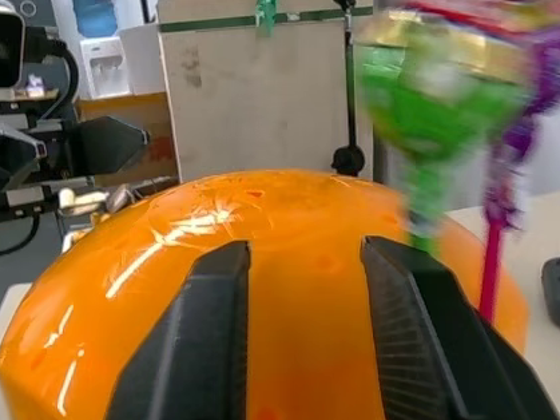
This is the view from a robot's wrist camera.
- Does the spot located at [436, 91] sit beyond the 6.7 centimetres mark from the camera? Return a boolean.
- true
- Depth reading at point [406, 115]? Use a full sentence.
- The camera sees point [406, 115] at a depth of 11.5 centimetres.
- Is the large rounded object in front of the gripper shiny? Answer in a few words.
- Yes, it is shiny.
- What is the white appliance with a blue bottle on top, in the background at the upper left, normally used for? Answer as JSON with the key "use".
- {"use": "dispensing drinking water"}
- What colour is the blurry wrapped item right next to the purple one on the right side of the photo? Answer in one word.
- Green
